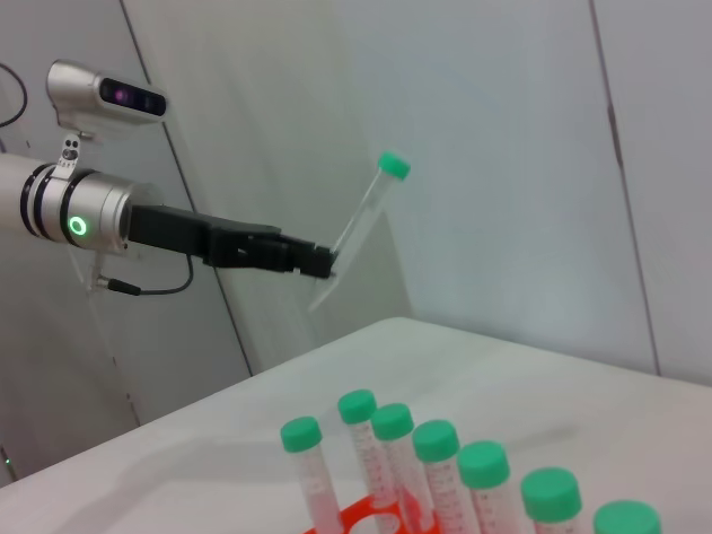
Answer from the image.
Give me the depth of the surface at x=700, y=14. (in cm)
45
Give me the depth of the surface at x=281, y=295. (in cm)
154
Estimate how far from the lens the surface at x=42, y=384 is. (in cm)
169
how far away is the surface at x=55, y=183 from the camera in this shot
(in cm)
49
What depth does the camera see the surface at x=557, y=518 at, in cm?
24
Where along the depth axis is the surface at x=242, y=31, counting from the camera, in cm?
126
Let me know whether the surface at x=131, y=491 is farther from the camera than 90 centimeters. Answer yes or no.
No
